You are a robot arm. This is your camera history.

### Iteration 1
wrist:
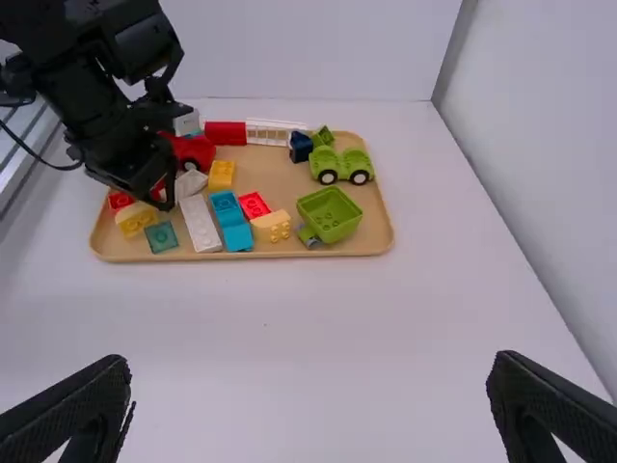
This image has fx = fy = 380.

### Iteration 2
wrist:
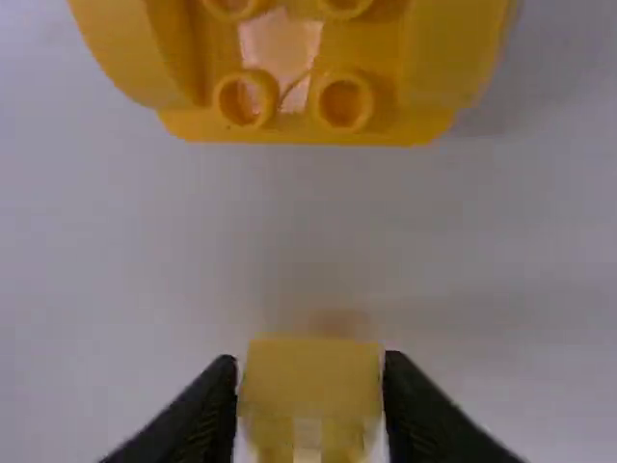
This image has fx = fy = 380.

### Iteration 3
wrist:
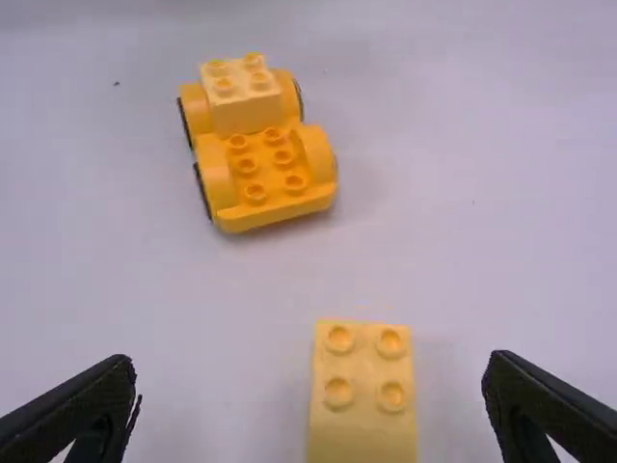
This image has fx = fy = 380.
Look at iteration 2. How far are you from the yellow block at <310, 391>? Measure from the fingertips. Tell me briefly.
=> Something like 10 mm.
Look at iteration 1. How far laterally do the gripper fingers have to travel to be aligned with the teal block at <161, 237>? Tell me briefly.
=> Something like 185 mm left.
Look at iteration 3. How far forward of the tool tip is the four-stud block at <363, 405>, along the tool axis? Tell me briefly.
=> 7 mm ahead.
